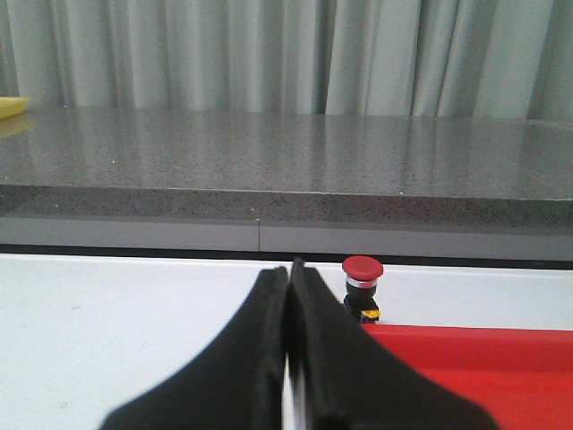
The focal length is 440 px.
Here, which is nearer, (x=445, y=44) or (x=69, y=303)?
(x=69, y=303)

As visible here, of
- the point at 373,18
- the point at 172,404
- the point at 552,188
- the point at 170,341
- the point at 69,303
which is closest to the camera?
the point at 172,404

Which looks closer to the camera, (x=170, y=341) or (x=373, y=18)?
(x=170, y=341)

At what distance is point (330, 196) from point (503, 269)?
24.3 centimetres

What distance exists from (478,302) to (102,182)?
477mm

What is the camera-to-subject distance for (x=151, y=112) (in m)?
1.096

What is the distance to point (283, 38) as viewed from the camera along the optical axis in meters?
1.116

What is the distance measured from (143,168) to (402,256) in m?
0.378

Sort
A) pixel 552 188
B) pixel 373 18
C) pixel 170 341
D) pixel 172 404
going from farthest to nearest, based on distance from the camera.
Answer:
pixel 373 18 → pixel 552 188 → pixel 170 341 → pixel 172 404

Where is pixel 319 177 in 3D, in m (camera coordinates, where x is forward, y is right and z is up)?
(0.605, 0.044, 0.024)

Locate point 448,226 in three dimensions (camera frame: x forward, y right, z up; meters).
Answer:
(0.550, 0.202, -0.039)

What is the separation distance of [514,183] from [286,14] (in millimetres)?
730

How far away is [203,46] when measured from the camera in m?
1.081

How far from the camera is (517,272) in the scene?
559 mm

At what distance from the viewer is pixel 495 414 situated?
347 mm

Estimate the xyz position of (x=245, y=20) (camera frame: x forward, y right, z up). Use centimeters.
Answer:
(107.4, -10.1, 42.6)

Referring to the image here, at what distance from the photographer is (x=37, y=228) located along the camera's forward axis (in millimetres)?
574

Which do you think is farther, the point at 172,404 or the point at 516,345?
the point at 516,345

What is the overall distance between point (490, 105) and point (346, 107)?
38.1 cm

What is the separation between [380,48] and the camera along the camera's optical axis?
109.0 cm

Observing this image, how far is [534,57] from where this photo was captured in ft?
3.570

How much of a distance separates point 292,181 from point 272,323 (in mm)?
497

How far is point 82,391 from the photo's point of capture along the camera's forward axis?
1.187ft
